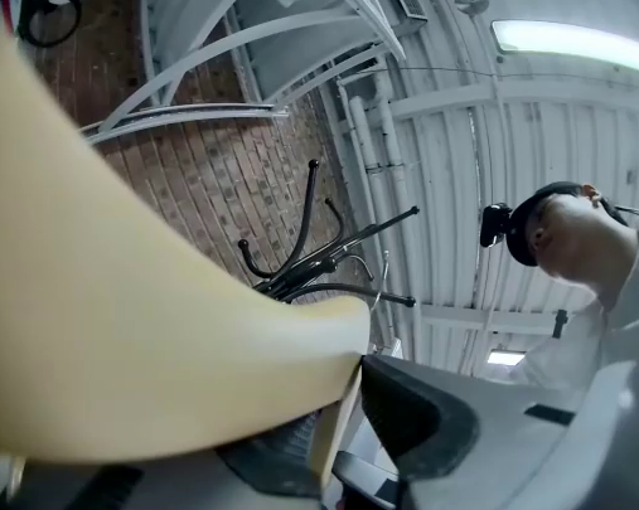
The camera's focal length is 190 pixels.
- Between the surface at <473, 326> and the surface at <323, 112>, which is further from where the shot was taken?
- the surface at <473, 326>
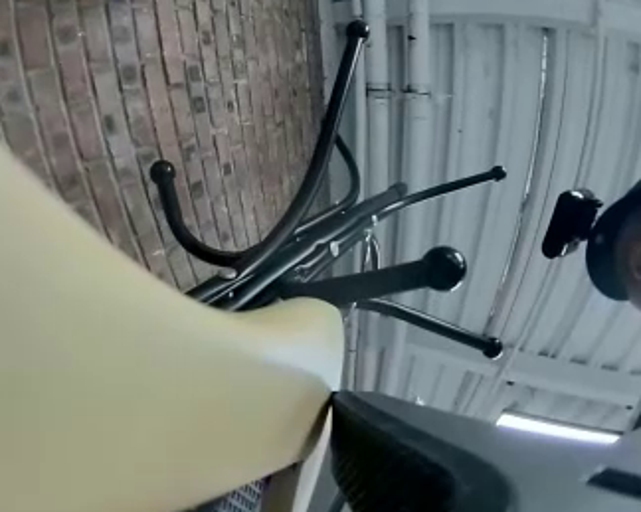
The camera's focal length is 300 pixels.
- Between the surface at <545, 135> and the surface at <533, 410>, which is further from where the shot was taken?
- the surface at <533, 410>
